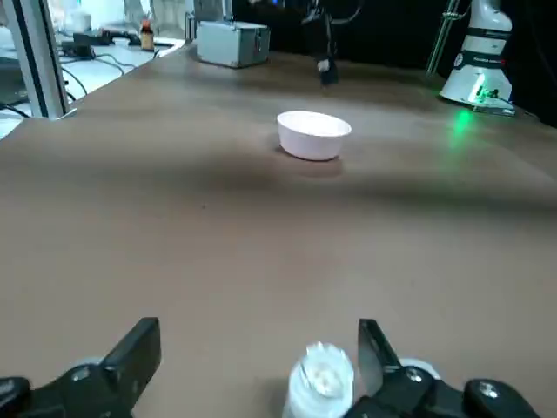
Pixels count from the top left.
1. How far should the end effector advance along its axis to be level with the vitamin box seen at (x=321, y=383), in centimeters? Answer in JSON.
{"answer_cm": 0.9}
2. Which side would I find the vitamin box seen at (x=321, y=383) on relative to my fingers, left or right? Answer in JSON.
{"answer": "right"}
